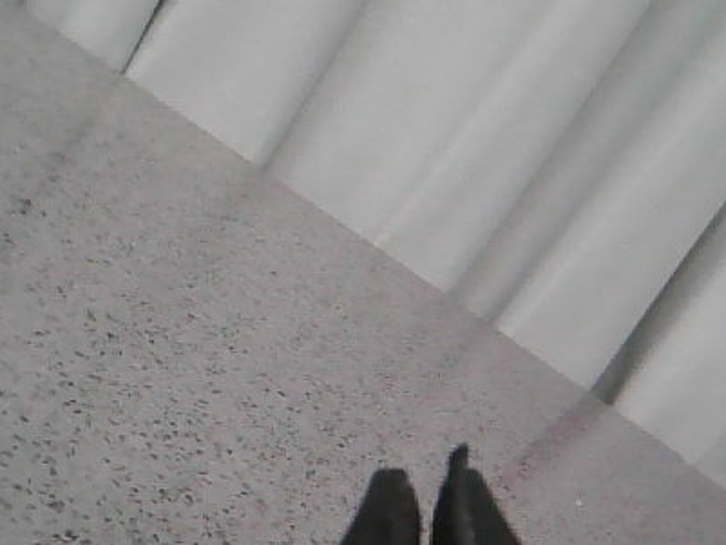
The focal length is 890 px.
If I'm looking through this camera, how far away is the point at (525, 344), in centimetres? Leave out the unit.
64.1
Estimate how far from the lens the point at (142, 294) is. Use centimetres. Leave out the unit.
35.5
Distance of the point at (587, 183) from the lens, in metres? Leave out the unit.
0.617
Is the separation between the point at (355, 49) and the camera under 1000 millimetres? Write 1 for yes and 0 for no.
1
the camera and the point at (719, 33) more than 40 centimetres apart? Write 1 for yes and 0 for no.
1
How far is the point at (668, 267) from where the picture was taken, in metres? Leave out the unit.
0.641
